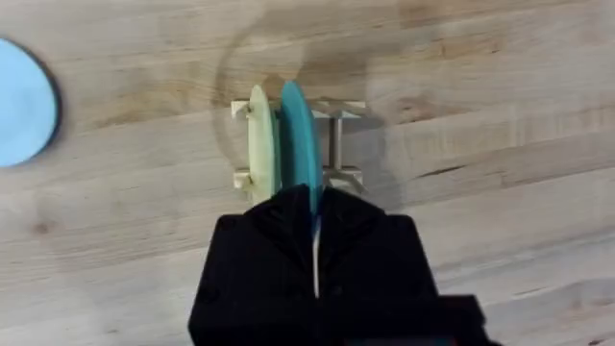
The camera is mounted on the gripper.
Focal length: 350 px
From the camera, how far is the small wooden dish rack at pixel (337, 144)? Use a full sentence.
Measured from the camera, the small wooden dish rack at pixel (337, 144) is 0.351 m away.
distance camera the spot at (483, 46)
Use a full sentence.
The camera is separated from the spot at (483, 46) by 0.350 m.
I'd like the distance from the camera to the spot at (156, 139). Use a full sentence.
The spot at (156, 139) lies at roughly 0.333 m from the camera.
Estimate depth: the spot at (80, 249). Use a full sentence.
The photo places the spot at (80, 249) at a depth of 0.348 m.
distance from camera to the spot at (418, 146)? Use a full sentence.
The camera is separated from the spot at (418, 146) by 0.365 m.
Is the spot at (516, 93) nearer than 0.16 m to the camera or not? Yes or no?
No.
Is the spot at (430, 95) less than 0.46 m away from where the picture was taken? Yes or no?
Yes.
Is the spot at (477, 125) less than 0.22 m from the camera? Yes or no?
No.
